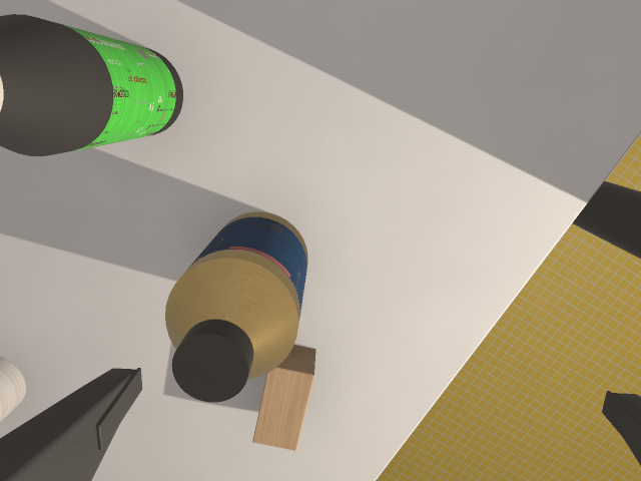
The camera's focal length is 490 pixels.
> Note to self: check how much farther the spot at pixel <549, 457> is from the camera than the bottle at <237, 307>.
0.987 m
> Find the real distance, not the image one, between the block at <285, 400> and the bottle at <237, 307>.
0.130 m
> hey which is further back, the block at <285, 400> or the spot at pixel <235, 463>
The spot at pixel <235, 463>
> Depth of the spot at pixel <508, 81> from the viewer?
0.291 m
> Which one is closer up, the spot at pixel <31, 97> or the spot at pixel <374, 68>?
The spot at pixel <31, 97>
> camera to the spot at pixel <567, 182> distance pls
0.306 m
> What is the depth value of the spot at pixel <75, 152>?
0.308 m
